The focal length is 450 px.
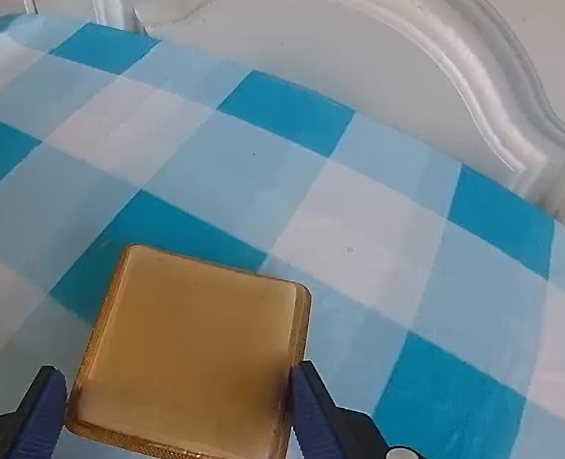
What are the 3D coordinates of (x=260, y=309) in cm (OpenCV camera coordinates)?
(-0.6, 2.2, 12.5)

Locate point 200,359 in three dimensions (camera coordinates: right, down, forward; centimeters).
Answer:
(-2.1, 3.4, 11.2)

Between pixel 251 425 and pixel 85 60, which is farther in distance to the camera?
pixel 85 60

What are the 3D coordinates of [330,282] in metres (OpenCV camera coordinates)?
(0.017, 0.018, 0.157)

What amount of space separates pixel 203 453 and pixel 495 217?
160mm

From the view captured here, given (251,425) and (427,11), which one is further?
(427,11)

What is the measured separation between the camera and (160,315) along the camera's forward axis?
11.8 centimetres

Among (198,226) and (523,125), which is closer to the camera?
(198,226)

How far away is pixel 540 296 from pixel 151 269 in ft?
0.52

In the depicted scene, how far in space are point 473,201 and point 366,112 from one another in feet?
0.22

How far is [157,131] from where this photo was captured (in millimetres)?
188

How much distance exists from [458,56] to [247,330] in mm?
149

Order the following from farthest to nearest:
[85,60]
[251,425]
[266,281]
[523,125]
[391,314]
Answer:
1. [85,60]
2. [523,125]
3. [391,314]
4. [266,281]
5. [251,425]

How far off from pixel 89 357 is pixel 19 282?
0.174ft

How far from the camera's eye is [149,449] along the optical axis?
0.10 metres

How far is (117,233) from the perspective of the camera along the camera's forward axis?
0.15 meters

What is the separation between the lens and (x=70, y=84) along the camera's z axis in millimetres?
202

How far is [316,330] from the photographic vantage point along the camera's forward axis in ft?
0.48

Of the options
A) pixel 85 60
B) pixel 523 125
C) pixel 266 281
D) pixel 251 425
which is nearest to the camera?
pixel 251 425

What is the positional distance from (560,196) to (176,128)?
0.636 feet

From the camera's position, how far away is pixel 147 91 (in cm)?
20.4

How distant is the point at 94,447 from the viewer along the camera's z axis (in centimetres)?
11.2

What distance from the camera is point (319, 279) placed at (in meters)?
0.16
